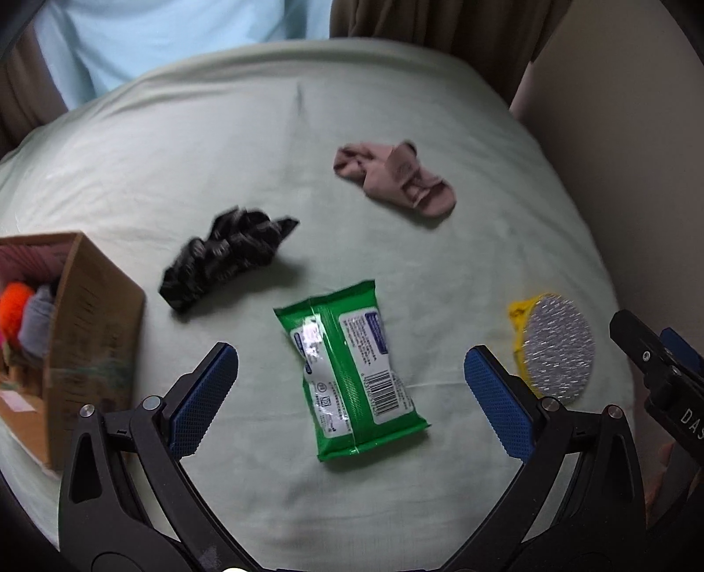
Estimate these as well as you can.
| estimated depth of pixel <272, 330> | 0.19 meters |
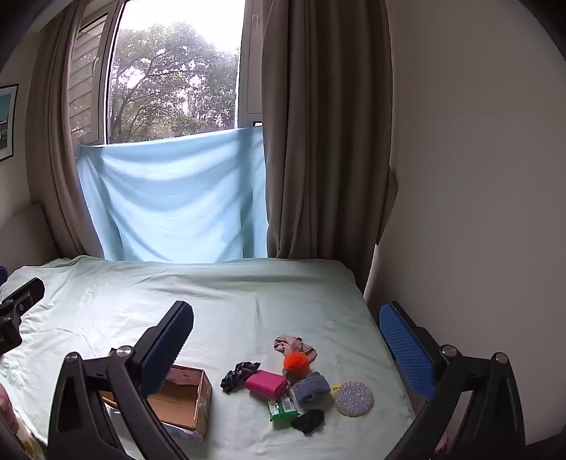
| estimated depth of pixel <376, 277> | 1.00 meters |
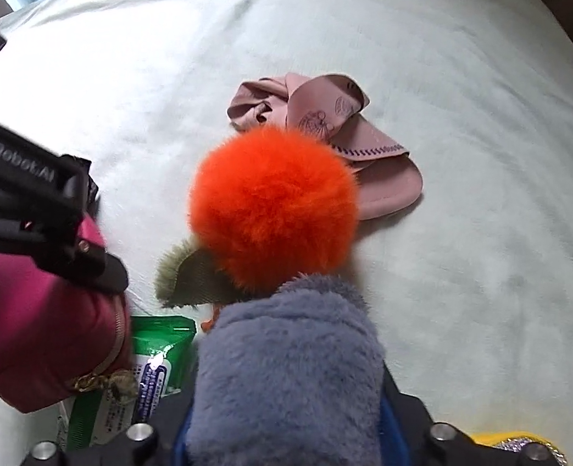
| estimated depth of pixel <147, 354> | 0.13 meters |
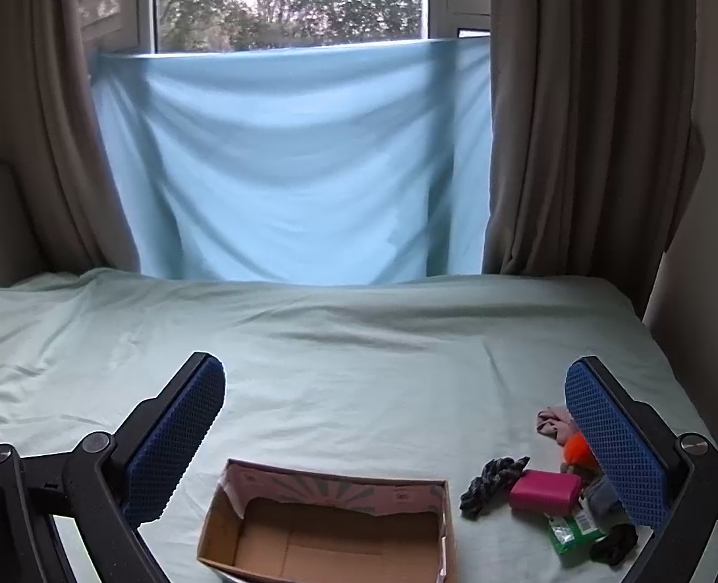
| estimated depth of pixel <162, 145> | 1.10 meters |
